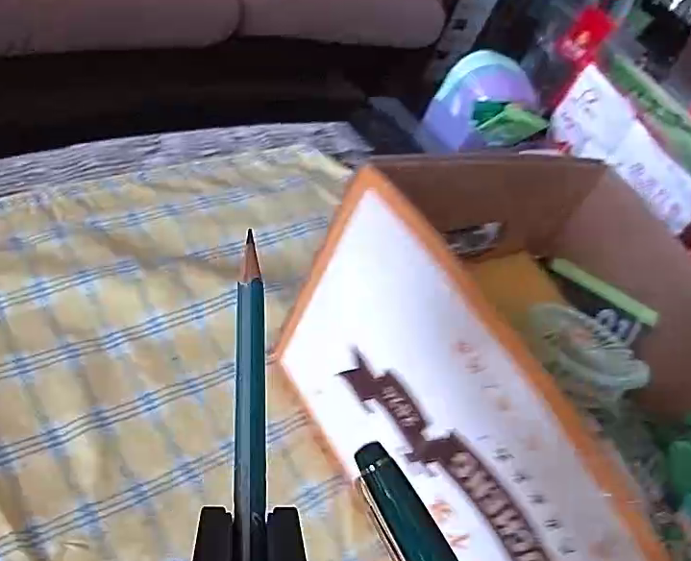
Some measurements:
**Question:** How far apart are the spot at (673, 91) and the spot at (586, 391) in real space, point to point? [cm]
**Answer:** 56.5 cm

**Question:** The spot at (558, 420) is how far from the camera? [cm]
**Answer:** 21.6 cm

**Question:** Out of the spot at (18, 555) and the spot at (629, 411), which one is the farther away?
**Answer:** The spot at (629, 411)

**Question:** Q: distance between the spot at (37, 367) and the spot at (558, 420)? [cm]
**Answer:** 26.6 cm

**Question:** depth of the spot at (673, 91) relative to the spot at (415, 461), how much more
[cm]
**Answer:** 40.2 cm

